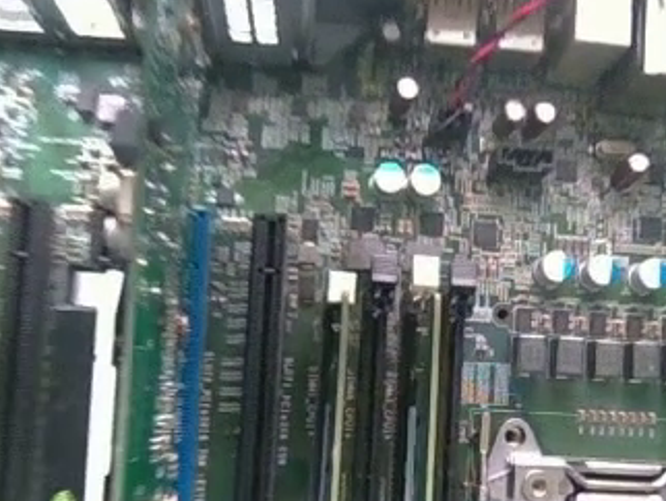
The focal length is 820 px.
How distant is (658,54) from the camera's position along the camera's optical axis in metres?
0.20

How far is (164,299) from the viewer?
0.555 feet

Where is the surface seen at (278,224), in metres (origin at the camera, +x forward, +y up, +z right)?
(0.212, 0.006, -0.014)

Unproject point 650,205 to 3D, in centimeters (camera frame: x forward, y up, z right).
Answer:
(22.7, 1.2, 8.8)

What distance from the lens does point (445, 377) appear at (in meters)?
0.21

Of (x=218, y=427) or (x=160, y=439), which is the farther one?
(x=218, y=427)

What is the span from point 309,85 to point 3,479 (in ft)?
0.42

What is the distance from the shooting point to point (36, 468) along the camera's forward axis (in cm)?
20.6

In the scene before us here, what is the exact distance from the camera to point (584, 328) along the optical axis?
0.22 meters

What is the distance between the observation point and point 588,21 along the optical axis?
204mm

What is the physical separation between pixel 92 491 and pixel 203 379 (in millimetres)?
74

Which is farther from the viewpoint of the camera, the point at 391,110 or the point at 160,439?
the point at 391,110

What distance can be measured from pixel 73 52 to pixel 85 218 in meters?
0.04

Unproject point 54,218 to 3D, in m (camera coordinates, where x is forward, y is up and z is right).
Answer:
(0.217, 0.008, -0.072)

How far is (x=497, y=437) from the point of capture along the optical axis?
21.3cm

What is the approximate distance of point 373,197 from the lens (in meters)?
0.22

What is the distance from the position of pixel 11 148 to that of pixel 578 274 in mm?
154

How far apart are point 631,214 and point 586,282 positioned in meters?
0.03

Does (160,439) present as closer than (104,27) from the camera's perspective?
Yes

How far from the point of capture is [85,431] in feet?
0.46

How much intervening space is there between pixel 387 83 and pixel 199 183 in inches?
2.27
